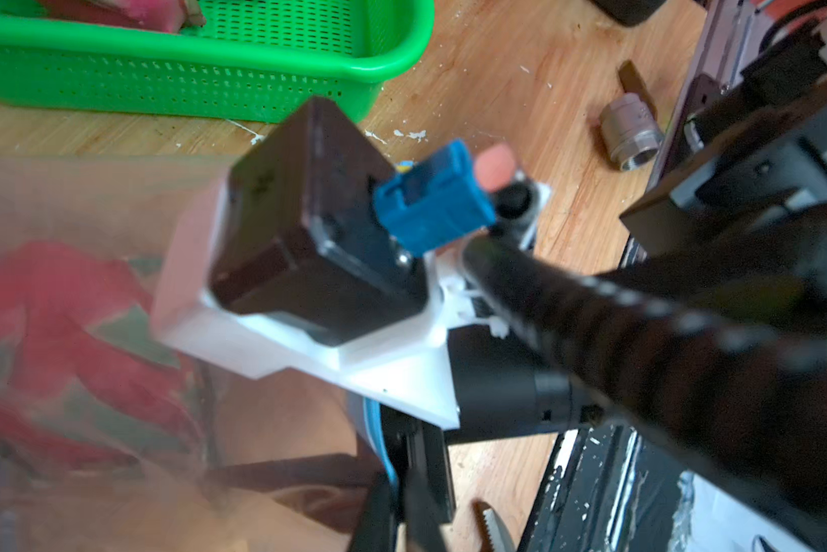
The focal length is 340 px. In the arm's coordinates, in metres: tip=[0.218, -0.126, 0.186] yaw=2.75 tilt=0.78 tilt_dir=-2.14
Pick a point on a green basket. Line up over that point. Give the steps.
Green basket: at (271, 53)
Where the gripper would land: (353, 435)
Offset right in the picture ~ -0.065 m
Offset up in the picture ~ 0.215 m
Picture right, in the arm's axes = (cos(yaw), sin(yaw)) = (cos(2.75), sin(2.75)) = (-0.924, 0.382)
Picture up, in the arm's axes = (-sin(yaw), cos(yaw)) = (-0.382, -0.924)
Move = offset right * picture right + offset up * picture up = -0.065 * (-0.924, 0.382) + 0.215 * (-0.382, -0.924) = (-0.022, -0.223) m
Target = tip + move = (0.218, -0.126) + (-0.022, -0.223) = (0.196, -0.349) m
Length of the move = sqrt((-0.022)**2 + (-0.223)**2) = 0.224 m
Lined up to begin with (within 0.02 m)? 0.224 >= 0.02, so no
